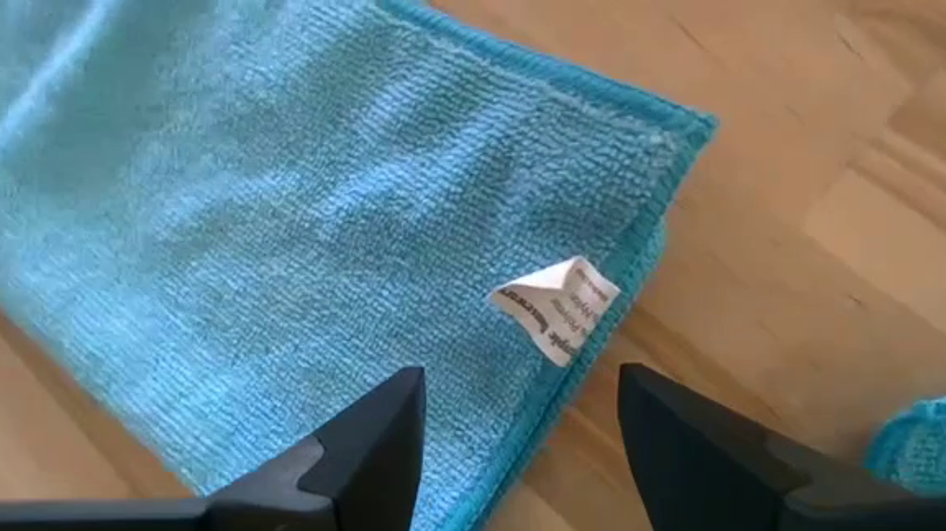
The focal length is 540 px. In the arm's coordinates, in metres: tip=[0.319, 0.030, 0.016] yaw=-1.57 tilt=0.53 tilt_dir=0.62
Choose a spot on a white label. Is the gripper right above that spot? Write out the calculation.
White label: pixel (558, 307)
Where the gripper would land: (548, 378)
Gap right in the picture ≈ 0.005 m
Gap up in the picture ≈ 0.016 m
Picture right, in the arm's axes = (cos(yaw), sin(yaw)) = (cos(-1.57), sin(-1.57)) = (0.001, -1.000)
Picture up, in the arm's axes = (-sin(yaw), cos(yaw)) = (1.000, 0.001)
Move = gap right * picture right + gap up * picture up = 0.005 * (0.001, -1.000) + 0.016 * (1.000, 0.001) = (0.016, -0.005) m
Goal = tip + move = (0.319, 0.030) + (0.016, -0.005) = (0.335, 0.025) m
Distance to move = sqrt(0.016^2 + (-0.005)^2) = 0.017 m
Lined up (within 0.02 m)? 0.017 < 0.02, so yes
